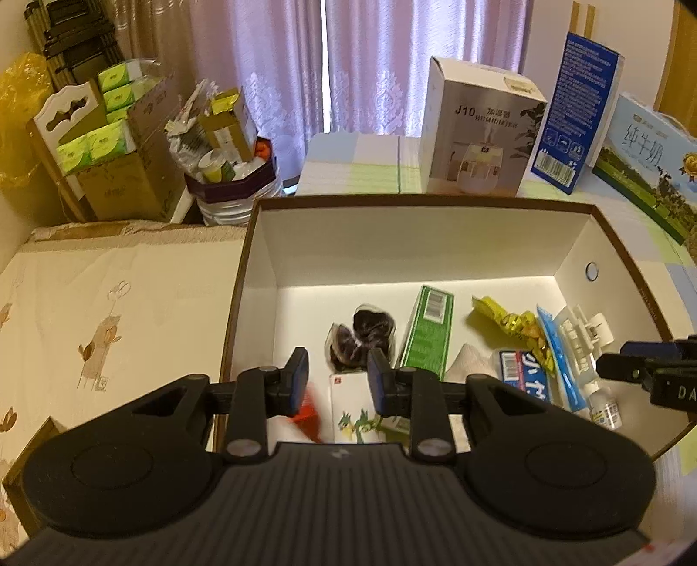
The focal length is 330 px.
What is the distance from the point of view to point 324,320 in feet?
1.005

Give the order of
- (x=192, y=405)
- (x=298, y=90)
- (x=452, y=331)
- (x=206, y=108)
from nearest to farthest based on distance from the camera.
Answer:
(x=192, y=405), (x=452, y=331), (x=206, y=108), (x=298, y=90)

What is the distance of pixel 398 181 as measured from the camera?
17.78 inches

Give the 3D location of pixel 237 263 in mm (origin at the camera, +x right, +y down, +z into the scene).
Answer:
(-241, -30, 731)

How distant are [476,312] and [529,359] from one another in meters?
0.081

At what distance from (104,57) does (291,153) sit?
1.102m

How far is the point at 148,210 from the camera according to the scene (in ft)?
2.748

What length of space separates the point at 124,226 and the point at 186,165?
0.880 feet

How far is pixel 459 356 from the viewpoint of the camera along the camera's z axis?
23.2cm

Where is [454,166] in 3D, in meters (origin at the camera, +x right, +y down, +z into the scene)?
(0.142, -0.137, 0.372)

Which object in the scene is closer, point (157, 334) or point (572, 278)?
point (572, 278)

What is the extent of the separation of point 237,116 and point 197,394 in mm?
875

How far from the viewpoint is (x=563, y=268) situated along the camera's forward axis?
1.030 ft

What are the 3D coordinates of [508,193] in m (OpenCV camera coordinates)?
(0.227, -0.111, 0.388)

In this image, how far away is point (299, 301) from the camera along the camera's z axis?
320 millimetres

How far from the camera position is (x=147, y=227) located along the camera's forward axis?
31.94 inches

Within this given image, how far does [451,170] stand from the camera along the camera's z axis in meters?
0.378

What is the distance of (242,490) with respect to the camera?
0.154ft

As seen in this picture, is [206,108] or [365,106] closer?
[206,108]

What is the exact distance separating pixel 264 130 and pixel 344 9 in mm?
667

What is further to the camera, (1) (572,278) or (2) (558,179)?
(2) (558,179)

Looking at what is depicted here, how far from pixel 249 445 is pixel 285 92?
4.796ft

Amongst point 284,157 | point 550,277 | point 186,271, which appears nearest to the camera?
point 550,277
